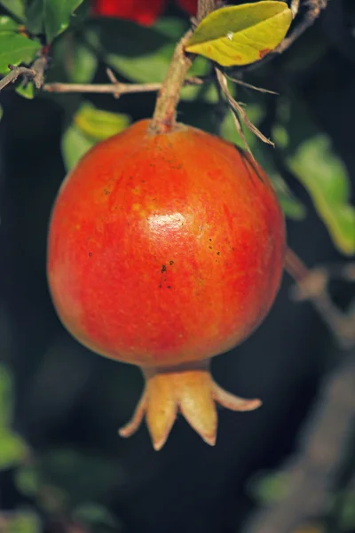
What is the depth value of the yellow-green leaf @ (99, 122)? About 46.8 centimeters.
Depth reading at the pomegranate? About 37.4 centimeters.
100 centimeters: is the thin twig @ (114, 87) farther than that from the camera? Nope.
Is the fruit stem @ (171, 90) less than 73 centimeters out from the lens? Yep.
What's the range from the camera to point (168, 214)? About 37.2 centimeters.
